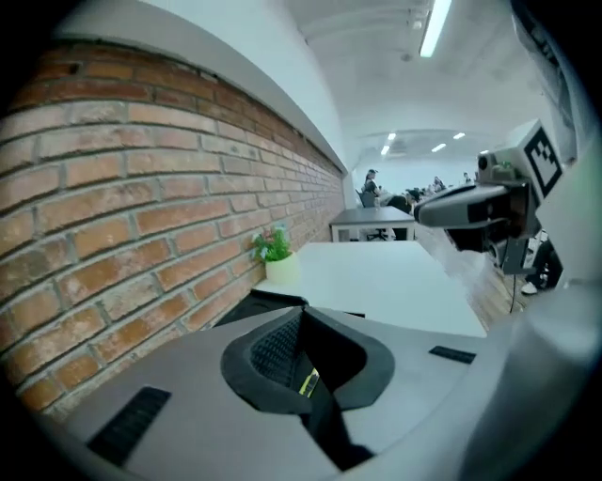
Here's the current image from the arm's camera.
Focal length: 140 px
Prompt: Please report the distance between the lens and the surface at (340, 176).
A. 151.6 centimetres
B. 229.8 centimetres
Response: B

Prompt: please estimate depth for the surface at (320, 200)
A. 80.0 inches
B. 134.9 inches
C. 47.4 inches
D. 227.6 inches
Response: C

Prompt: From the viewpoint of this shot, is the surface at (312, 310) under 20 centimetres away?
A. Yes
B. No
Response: A

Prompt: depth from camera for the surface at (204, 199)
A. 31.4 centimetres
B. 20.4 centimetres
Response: A

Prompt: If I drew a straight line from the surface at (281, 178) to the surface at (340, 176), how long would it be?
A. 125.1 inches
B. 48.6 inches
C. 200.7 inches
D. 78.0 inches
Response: D

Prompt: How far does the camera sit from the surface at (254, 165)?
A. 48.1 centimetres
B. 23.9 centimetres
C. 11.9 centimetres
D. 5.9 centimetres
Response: A

